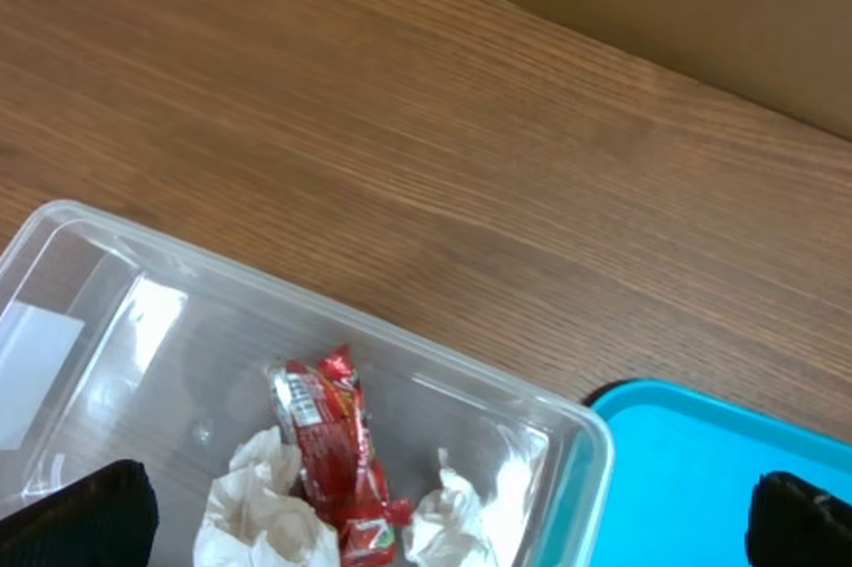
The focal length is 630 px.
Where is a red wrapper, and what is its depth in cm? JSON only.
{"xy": [318, 391], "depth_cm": 35.8}
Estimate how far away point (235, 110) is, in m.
0.451
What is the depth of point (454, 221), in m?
0.430
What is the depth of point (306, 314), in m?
0.331
